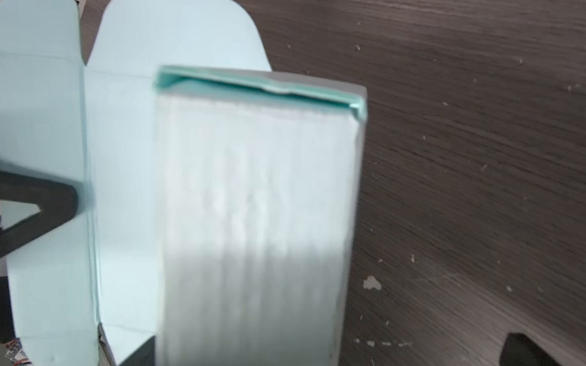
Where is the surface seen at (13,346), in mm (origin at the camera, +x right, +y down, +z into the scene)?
(-321, 177, 462)

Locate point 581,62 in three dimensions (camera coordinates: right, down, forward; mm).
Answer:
(123, -48, 127)

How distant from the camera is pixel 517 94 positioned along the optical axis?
5.63 inches

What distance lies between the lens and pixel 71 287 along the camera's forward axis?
216mm

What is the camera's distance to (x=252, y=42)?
0.527 ft

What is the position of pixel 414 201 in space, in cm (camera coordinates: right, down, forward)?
(6.4, 0.9, 17.3)

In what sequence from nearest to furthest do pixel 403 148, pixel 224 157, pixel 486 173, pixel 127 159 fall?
pixel 224 157, pixel 486 173, pixel 403 148, pixel 127 159

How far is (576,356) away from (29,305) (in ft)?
0.88

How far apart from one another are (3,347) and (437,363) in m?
0.63

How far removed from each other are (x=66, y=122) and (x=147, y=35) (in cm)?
6.0

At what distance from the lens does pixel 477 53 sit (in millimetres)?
156

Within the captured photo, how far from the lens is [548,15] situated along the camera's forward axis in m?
0.14

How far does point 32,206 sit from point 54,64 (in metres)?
0.07

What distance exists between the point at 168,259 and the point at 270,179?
0.96 inches

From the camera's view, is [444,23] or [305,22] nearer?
[444,23]

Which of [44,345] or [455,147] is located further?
[44,345]

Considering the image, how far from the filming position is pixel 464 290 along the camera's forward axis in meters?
0.15

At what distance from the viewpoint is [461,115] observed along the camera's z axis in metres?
0.16

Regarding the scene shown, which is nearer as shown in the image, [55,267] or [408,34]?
[408,34]

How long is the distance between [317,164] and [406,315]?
5.46 inches

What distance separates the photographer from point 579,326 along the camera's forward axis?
0.405ft

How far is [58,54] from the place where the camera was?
17.9 centimetres

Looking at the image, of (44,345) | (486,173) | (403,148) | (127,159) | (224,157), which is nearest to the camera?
(224,157)
